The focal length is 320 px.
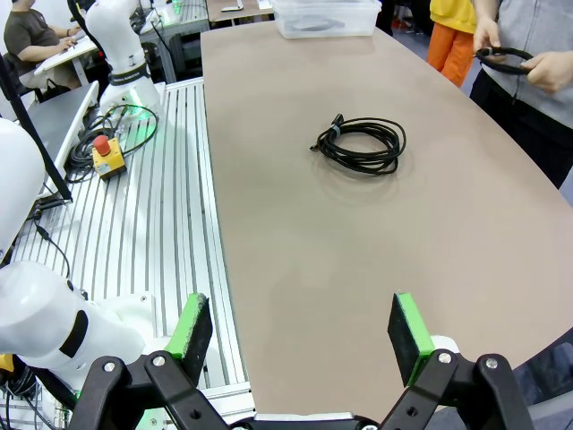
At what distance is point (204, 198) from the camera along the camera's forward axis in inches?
26.35

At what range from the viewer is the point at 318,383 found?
0.982ft

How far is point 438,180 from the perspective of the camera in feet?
1.548

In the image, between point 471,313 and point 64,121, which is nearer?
point 471,313

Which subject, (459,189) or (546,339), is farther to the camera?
(459,189)

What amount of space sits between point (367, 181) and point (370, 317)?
0.215m

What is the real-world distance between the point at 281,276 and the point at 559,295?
392 millimetres

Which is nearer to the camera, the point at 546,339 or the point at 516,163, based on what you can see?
the point at 546,339

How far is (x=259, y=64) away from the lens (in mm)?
754

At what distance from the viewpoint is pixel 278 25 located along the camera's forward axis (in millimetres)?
853

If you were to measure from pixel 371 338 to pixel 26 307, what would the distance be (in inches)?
14.33

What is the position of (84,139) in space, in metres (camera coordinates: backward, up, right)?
(-0.821, 0.253, -0.615)

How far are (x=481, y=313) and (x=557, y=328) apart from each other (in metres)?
0.129

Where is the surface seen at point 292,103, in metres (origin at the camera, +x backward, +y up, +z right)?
(-0.623, 0.241, 0.008)

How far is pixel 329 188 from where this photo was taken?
1.539 feet

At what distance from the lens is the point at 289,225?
43.0 cm

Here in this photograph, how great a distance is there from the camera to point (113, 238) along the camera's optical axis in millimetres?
614

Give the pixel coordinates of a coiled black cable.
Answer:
(361, 143)

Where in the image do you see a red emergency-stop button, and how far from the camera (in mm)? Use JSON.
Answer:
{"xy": [107, 155], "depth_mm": 699}
